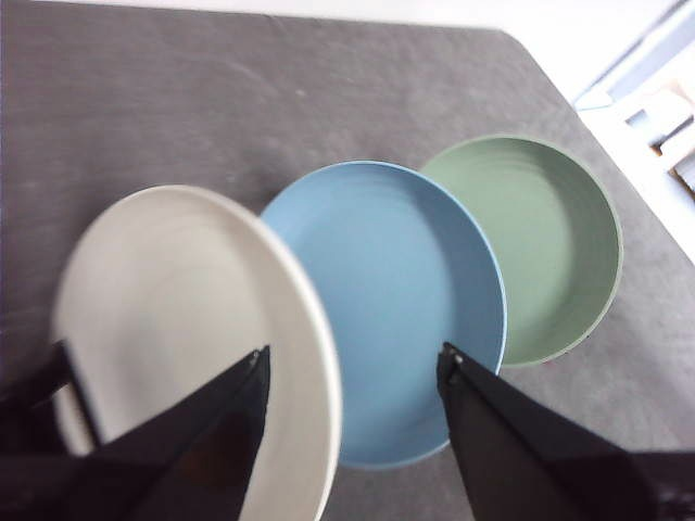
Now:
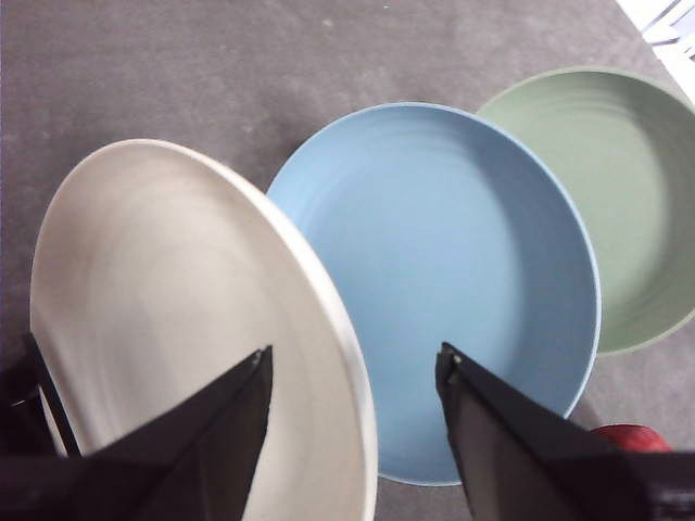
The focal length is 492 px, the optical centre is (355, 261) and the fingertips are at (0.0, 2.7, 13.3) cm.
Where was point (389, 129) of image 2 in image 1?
[352, 181]
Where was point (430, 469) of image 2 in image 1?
[386, 456]
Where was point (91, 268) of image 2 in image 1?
[114, 289]
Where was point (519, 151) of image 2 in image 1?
[451, 202]
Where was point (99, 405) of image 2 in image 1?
[107, 404]
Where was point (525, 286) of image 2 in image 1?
[455, 305]
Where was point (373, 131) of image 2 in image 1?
[339, 182]
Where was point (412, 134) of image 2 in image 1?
[370, 185]
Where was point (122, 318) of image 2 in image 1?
[136, 329]
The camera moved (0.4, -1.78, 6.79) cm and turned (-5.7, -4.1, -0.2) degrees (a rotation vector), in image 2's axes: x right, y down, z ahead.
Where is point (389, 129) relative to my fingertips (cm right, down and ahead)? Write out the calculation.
In image 1: (352, 181)
Lens distortion: small
Corrected for the turn = (352, 181) rotated by (5.7, 4.1, 0.2) degrees = (388, 130)
Parallax in x = 388 − 389 = -1 px, too small to triangulate
Estimated depth ≈ 26.9 cm
Right of the camera = (x − centre x) × depth / focal length = (389 − 355) × 26.9 / 492 = 1.9 cm
Down from the camera = (y − centre y) × depth / focal length = (129 − 261) × 26.9 / 492 = -7.2 cm
Offset = (right, down, depth) − fingertips = (1.9, -7.2, 26.9) − (0.0, 2.7, 13.3) = (1.9, -9.9, 13.6) cm
Between the fingers? no
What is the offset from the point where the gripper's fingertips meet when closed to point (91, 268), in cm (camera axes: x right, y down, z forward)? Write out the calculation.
In image 1: (114, 289)
Lens distortion: small
Corrected for the turn = (114, 289) rotated by (5.7, 4.1, 0.2) degrees = (156, 239)
Parallax in x = 156 − 91 = 65 px
Pixels from centre = 156 − 355 = -199 px
Depth = (focal length × move right − pixels from centre × move ahead) / parallax = (492 × 0.4 − (-199) × 6.79) / 65 = (196.8 − (-1351.21)) / 65 = 1548.01 / 65 = 23.8 cm
Right of the camera = (x − centre x) × depth / focal length = (91 − 355) × 23.8 / 492 = -12.8 cm
Down from the camera = (y − centre y) × depth / focal length = (268 − 261) × 23.8 / 492 = 0.3 cm
Offset = (right, down, depth) − fingertips = (-12.8, 0.3, 23.8) − (0.0, 2.7, 13.3) = (-12.8, -2.4, 10.5) cm
Between the fingers? no
